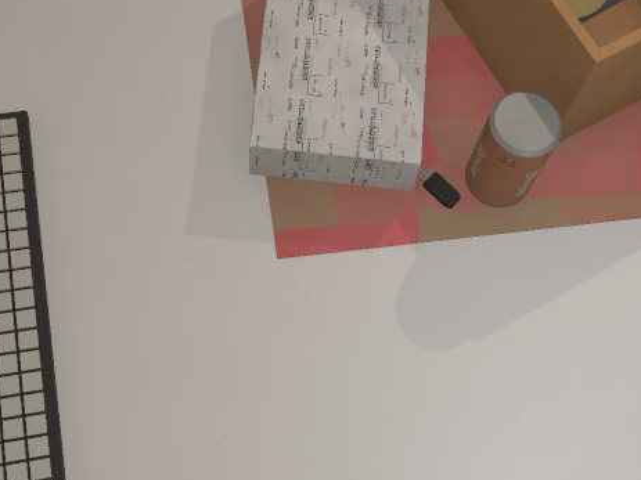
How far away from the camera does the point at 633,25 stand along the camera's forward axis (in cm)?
111.3

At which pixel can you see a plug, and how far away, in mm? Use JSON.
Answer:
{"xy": [439, 188], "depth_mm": 1023}

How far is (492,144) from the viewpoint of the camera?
3.064ft

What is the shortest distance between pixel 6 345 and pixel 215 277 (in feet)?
0.63

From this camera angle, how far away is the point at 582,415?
0.96m

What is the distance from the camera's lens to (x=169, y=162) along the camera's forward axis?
1.02 m

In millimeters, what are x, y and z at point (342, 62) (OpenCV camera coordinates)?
(21, -168, 1005)

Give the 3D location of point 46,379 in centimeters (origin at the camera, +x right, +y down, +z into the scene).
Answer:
(-23.6, 12.1, 92.9)

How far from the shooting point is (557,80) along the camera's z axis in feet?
3.19

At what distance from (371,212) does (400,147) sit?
0.08 m

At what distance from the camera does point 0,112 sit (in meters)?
1.03

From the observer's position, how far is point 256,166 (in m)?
1.01

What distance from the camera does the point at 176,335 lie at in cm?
96.4

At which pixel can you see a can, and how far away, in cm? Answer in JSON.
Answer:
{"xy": [512, 148], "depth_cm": 91.7}
